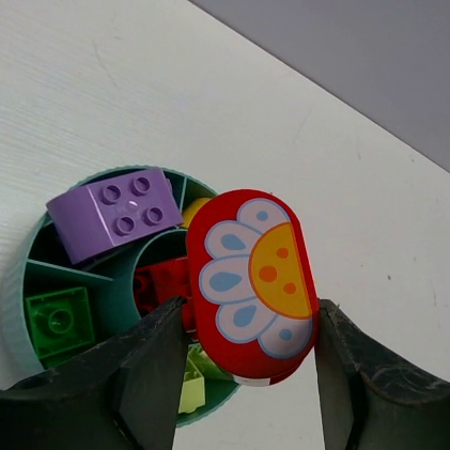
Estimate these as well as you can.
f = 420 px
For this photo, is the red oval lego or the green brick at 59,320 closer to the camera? red oval lego
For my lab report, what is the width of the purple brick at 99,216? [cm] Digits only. 3.1
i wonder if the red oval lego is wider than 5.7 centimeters no
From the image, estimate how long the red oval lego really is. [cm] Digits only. 6.4
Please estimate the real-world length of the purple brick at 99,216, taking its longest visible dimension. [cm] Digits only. 5.8
